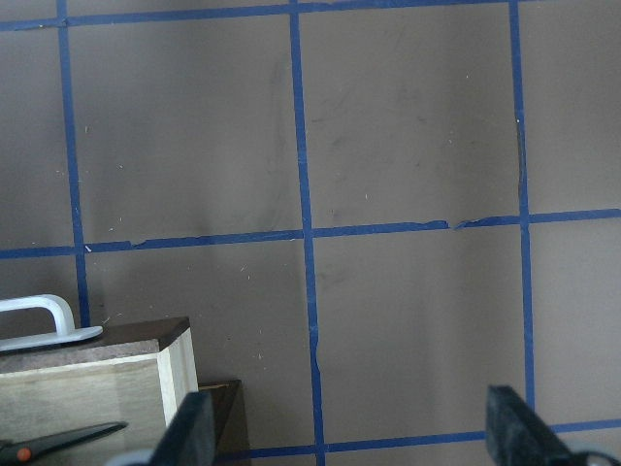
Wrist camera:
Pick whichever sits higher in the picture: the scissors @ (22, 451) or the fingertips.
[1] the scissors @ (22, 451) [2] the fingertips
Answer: [2]
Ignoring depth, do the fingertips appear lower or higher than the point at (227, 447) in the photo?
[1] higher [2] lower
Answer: [1]
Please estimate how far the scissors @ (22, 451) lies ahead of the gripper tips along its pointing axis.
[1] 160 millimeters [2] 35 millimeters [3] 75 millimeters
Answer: [1]
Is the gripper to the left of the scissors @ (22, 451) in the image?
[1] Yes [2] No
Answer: [2]
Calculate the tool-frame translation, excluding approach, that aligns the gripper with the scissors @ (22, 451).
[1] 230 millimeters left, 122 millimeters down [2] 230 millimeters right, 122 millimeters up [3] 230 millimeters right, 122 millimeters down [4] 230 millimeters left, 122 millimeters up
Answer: [1]
